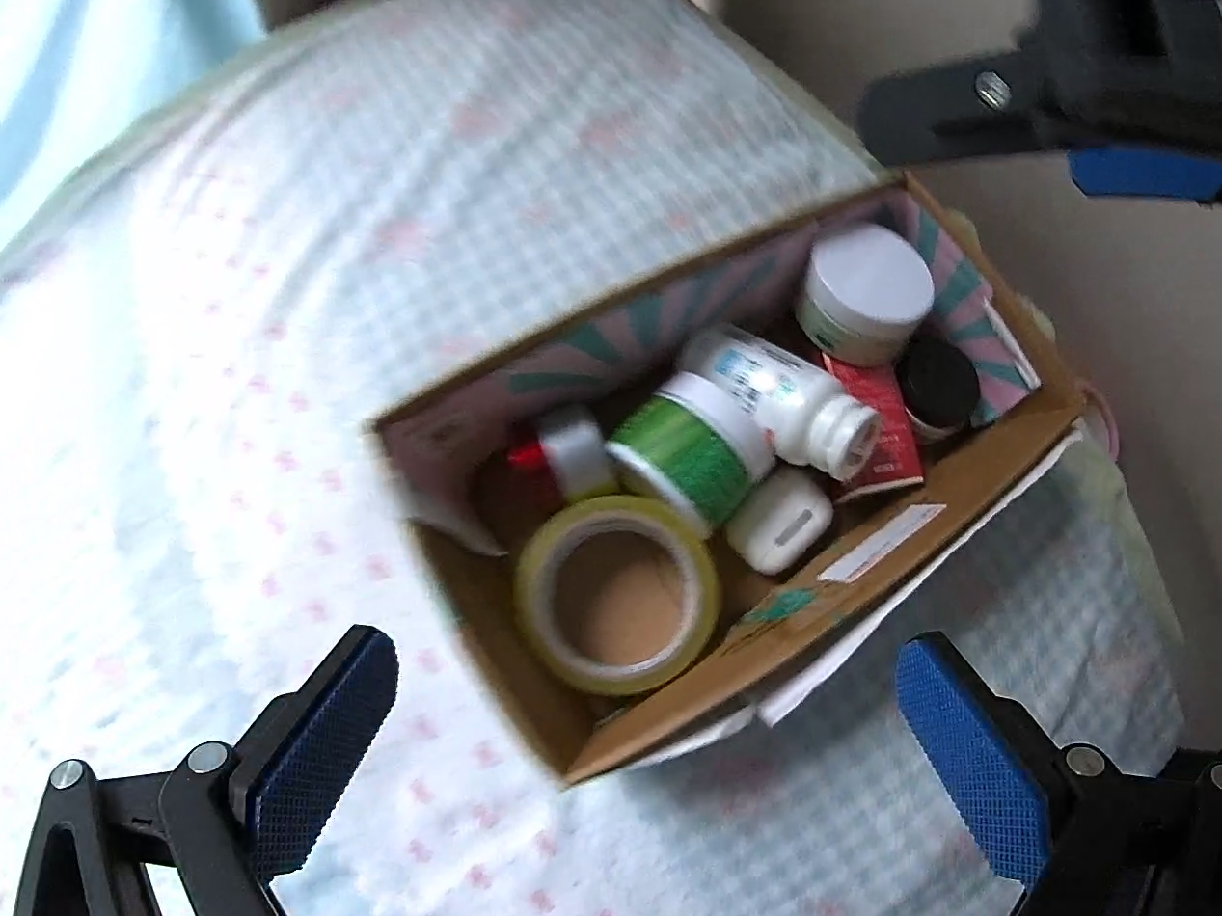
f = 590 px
[INFO] the white calcium bottle seen at (x=812, y=425) grasp width: 39mm
[INFO] straight-line distance the white calcium bottle seen at (x=812, y=425) to the yellow tape roll seen at (x=565, y=538): 130mm
